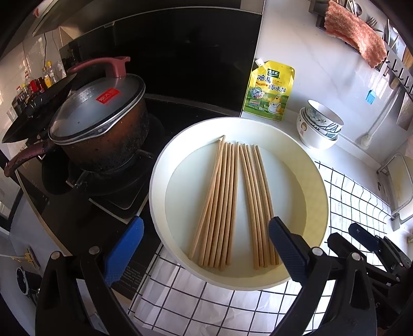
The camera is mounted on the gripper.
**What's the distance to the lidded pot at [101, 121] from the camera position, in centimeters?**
16.1 centimeters.

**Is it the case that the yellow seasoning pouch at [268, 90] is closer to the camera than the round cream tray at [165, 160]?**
No.

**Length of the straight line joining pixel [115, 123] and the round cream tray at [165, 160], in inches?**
3.8 inches.

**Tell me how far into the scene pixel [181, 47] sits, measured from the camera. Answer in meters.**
0.301 meters.

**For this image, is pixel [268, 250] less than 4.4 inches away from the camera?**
No.

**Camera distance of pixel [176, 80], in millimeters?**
389 millimeters.

